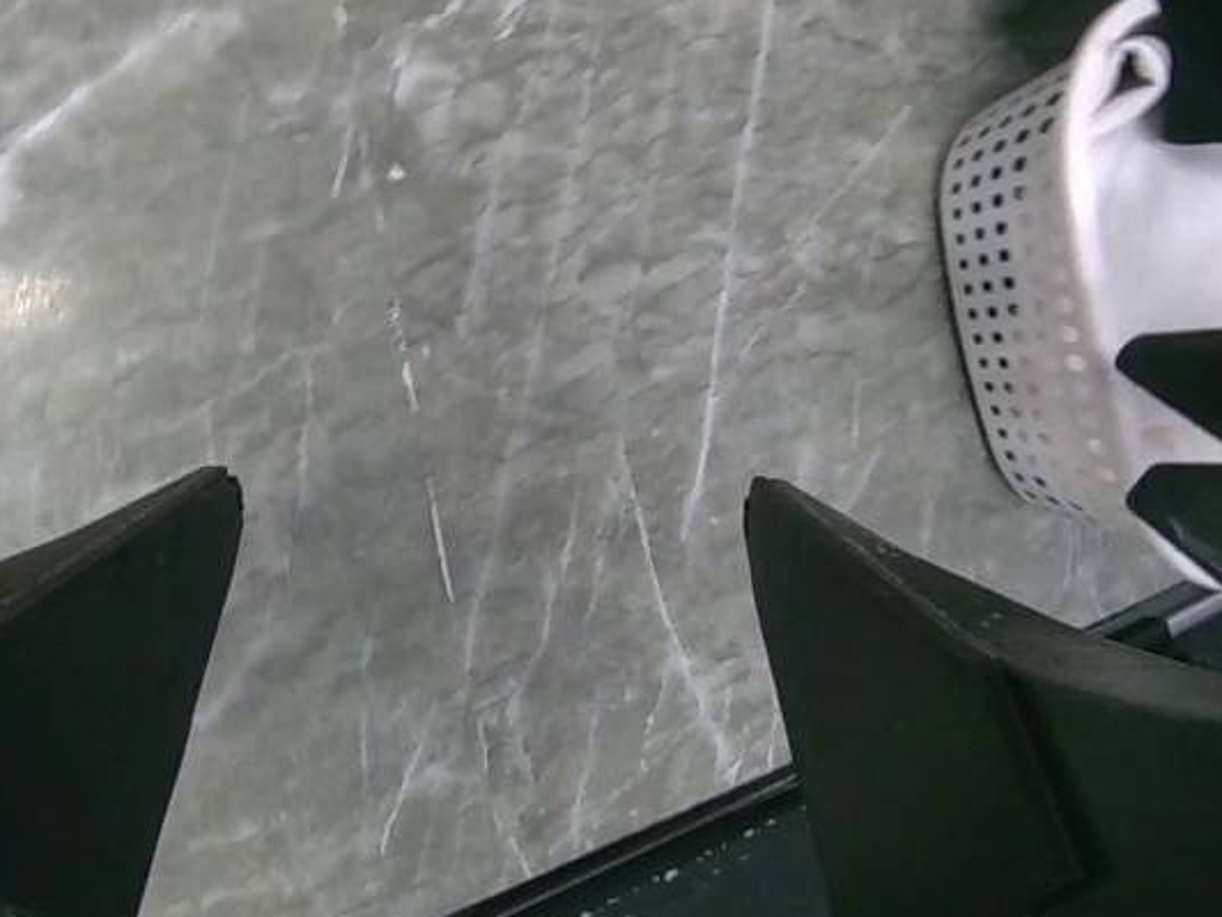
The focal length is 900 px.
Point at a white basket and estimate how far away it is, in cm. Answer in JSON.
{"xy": [1094, 233], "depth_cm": 32.1}
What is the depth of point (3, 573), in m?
0.096
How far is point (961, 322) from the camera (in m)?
0.401
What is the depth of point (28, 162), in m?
0.262
